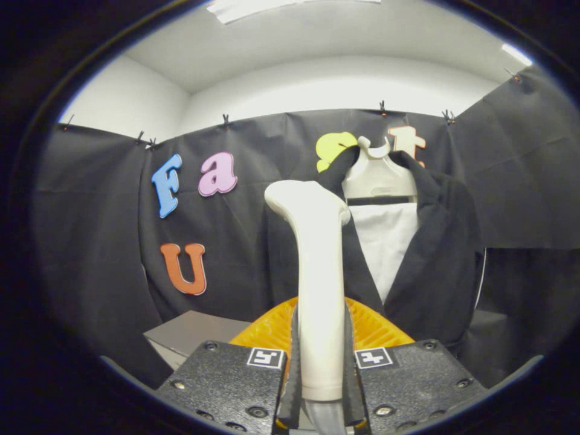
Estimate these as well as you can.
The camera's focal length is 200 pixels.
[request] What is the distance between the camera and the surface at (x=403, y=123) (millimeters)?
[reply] 741 mm
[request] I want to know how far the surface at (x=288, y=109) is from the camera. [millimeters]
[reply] 867 mm
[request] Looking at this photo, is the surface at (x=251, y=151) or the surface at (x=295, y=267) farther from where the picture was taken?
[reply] the surface at (x=251, y=151)
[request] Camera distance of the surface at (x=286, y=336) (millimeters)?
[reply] 85 mm
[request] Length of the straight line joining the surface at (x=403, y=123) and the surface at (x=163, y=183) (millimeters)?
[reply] 1305 mm
